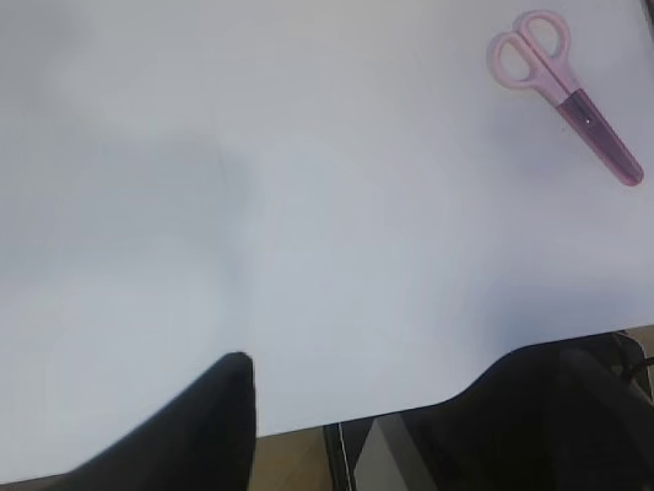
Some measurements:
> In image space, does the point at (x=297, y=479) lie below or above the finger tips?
The point at (x=297, y=479) appears below the finger tips in the picture.
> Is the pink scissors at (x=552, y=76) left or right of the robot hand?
Confirmed: right.
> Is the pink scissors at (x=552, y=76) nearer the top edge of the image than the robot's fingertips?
Yes.
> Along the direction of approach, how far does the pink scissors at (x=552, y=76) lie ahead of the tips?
About 11.1 inches, forward only.
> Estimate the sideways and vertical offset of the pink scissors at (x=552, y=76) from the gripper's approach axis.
Move 3.7 inches to the right and 1.2 inches up.
